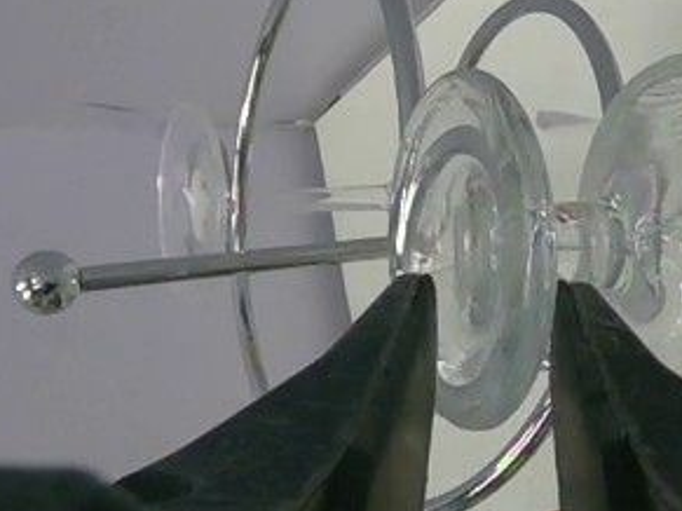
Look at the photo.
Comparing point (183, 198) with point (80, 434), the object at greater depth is point (80, 434).
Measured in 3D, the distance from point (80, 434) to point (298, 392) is 65.6 cm.
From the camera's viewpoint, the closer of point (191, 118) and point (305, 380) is point (305, 380).
